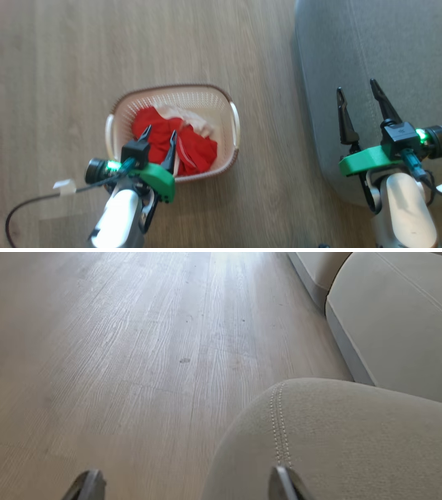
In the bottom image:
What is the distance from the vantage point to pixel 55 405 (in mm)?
821

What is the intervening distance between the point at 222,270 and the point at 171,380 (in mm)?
997

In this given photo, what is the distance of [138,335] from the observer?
1172 millimetres

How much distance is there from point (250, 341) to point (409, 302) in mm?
468

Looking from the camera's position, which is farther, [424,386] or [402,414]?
[424,386]

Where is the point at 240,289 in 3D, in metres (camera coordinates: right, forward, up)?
(0.077, 1.742, 0.353)

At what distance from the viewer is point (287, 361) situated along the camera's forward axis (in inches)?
50.18

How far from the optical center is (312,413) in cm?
39.9

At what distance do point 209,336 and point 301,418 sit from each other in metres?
0.912

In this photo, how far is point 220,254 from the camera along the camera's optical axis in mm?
2107

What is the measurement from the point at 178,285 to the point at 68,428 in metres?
0.943

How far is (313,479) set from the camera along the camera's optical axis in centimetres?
31.5

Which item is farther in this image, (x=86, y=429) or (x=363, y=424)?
(x=86, y=429)

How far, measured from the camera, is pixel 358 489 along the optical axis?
305 mm

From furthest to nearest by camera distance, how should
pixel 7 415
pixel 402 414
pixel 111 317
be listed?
pixel 111 317, pixel 7 415, pixel 402 414

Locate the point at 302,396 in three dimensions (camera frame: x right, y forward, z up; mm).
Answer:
(82, 425, -22)

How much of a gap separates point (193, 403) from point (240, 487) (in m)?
0.589

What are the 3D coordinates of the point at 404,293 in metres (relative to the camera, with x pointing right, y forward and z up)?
(0.444, 1.068, 0.197)

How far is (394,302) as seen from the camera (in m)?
1.093

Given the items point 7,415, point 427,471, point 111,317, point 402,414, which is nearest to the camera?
point 427,471

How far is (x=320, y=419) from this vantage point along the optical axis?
388mm

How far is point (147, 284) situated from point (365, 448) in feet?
4.289

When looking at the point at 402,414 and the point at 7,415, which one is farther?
the point at 7,415
